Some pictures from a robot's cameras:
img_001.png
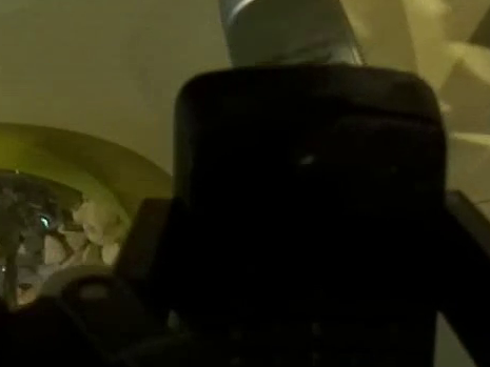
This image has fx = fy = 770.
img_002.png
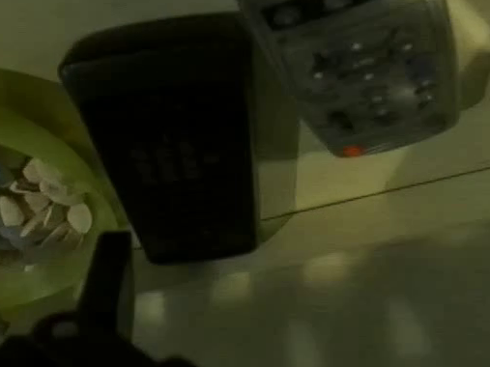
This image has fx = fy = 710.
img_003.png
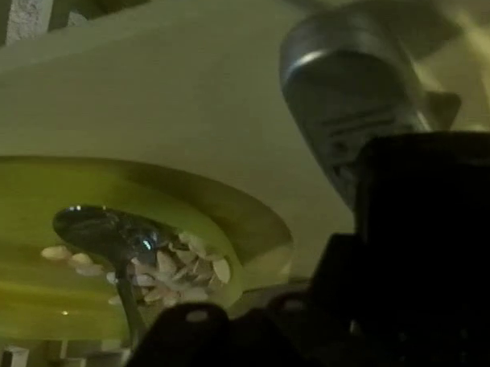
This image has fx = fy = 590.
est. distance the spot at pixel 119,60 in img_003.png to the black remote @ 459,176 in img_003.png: 11.3cm
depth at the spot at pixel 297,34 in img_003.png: 16.4cm
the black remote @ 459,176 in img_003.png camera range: 13.6cm
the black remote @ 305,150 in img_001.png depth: 14.6cm
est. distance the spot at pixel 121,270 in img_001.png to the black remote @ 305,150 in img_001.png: 4.2cm
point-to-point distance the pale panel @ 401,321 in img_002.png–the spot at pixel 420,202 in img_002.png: 5.3cm
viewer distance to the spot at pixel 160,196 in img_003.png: 25.7cm
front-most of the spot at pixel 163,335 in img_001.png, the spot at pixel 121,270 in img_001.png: the spot at pixel 163,335 in img_001.png
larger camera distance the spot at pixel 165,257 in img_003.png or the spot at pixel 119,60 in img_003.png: the spot at pixel 165,257 in img_003.png
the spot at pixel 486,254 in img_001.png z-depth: 14.2cm
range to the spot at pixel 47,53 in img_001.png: 25.4cm
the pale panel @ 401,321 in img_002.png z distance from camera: 31.4cm
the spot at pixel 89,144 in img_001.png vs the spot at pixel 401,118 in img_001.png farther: the spot at pixel 89,144 in img_001.png
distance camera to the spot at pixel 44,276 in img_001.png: 36.0cm
